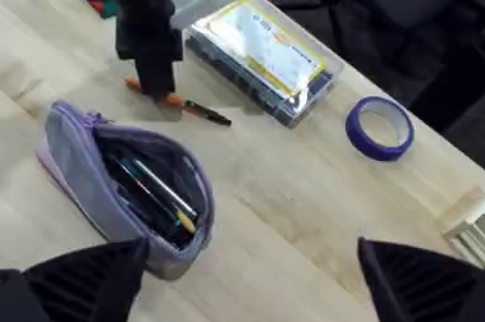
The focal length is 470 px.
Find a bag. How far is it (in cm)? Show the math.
Position in the image: (82, 134)
Edges: (48, 119), (209, 241)
Size in pixels = √((209 − 48)² + (241 − 119)²) = 202 px
Real size ≈ 21.0 cm
Distance = focal length × real size ÷ size in pixels = 470 × 21.0 ÷ 202 = 48.9 cm
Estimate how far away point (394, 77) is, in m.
2.033
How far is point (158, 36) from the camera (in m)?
0.481
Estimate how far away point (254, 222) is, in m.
0.566
